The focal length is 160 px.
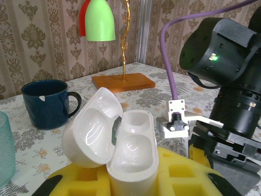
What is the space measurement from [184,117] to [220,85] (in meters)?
0.063

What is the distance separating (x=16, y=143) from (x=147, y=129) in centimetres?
32.8

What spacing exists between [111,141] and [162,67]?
2.858 feet

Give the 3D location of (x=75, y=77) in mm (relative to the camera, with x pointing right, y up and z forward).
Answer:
(-227, 84, 640)

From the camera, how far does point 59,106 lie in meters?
0.334

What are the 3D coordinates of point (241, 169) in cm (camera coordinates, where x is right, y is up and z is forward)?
(13.0, -8.4, 18.6)

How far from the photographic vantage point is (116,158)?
0.212 ft

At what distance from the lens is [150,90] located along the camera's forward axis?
578mm

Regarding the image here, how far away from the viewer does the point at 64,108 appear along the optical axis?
0.348 m

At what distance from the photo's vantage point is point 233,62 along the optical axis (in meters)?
0.180

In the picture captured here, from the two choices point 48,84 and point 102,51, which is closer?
point 48,84

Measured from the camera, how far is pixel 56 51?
542mm

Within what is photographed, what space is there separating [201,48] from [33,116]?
33.3 cm

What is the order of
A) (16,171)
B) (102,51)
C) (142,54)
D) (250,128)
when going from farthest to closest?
(142,54), (102,51), (16,171), (250,128)

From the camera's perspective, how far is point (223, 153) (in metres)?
0.187

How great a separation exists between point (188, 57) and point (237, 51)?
53 millimetres

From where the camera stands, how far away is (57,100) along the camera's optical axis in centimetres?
32.4

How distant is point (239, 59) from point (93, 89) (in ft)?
1.470

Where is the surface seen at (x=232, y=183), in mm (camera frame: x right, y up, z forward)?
(118, -99, 184)

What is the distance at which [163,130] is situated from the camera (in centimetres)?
20.9

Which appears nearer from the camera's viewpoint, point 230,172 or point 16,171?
point 230,172

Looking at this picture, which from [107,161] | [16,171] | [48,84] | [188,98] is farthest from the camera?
[188,98]

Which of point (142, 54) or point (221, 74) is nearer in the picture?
point (221, 74)
